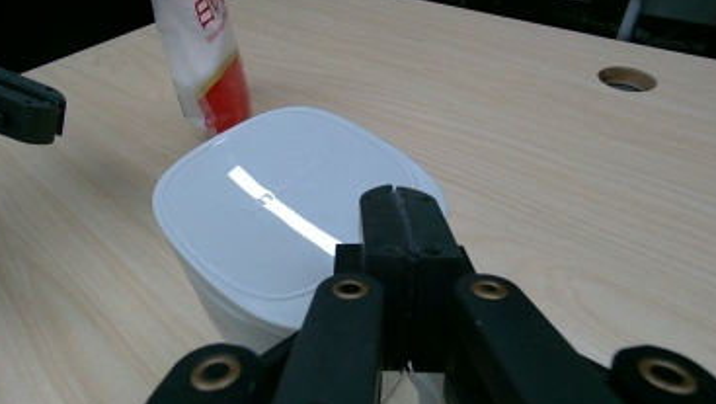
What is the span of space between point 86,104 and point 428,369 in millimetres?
461

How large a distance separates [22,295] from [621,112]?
0.458 metres

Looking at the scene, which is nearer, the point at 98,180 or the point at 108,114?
the point at 98,180

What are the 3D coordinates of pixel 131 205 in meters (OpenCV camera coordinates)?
(-0.164, 0.003, 0.306)

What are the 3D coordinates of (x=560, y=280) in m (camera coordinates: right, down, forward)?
(0.115, 0.044, 0.241)

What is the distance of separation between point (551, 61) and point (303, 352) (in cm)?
45.5

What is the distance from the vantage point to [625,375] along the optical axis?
0.054m

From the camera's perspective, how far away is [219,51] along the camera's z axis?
0.304 meters

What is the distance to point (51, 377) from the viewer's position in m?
0.216

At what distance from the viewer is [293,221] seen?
0.367 ft

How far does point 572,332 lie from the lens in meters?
0.218

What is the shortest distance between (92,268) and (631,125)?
40.9 centimetres

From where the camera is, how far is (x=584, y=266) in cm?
24.7

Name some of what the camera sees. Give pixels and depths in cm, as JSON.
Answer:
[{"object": "jar lid", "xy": [266, 215], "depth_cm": 11.3}]

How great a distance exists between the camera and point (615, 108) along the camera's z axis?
36.0cm

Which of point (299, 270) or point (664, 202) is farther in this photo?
point (664, 202)

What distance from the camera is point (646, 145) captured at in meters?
0.322

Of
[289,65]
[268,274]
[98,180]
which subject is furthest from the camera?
[289,65]
